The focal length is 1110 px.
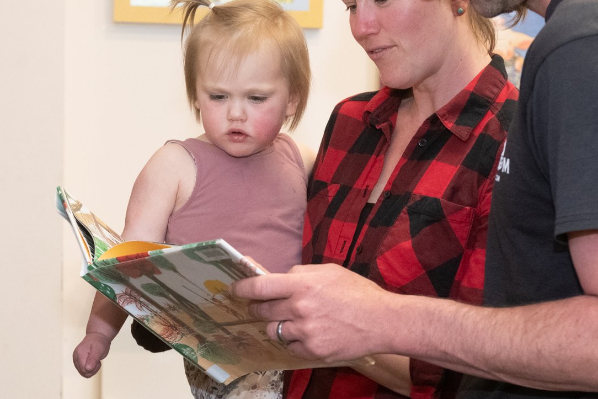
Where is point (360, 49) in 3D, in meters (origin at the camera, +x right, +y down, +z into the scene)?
(0.17, -0.42, 3.18)

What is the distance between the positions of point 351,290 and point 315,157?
687 millimetres

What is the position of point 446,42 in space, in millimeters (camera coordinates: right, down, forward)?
(213, -226, 1627)

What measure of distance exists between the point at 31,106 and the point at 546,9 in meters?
1.95

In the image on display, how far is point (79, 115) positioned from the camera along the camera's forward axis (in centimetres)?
317

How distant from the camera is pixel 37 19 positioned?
117 inches

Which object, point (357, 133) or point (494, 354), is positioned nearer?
point (494, 354)

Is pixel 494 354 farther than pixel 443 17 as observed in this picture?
No

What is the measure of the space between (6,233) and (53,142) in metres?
0.28

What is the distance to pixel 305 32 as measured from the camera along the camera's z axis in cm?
317

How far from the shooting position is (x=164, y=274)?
135 cm

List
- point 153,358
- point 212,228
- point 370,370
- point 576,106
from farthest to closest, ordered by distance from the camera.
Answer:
point 153,358
point 212,228
point 370,370
point 576,106

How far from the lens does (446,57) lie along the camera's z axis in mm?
1636

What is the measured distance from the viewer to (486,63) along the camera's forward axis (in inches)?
65.4

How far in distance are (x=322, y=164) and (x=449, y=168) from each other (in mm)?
336

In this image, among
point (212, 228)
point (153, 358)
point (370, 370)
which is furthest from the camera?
point (153, 358)

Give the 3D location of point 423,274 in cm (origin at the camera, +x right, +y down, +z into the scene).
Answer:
(17, 10, 153)

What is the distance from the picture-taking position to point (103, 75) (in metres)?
3.16

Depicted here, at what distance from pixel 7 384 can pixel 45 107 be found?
0.75 m

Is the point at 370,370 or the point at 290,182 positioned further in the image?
the point at 290,182

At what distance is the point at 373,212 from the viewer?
1.62 meters

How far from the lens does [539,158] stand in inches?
46.3

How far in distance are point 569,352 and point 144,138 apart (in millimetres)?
2211
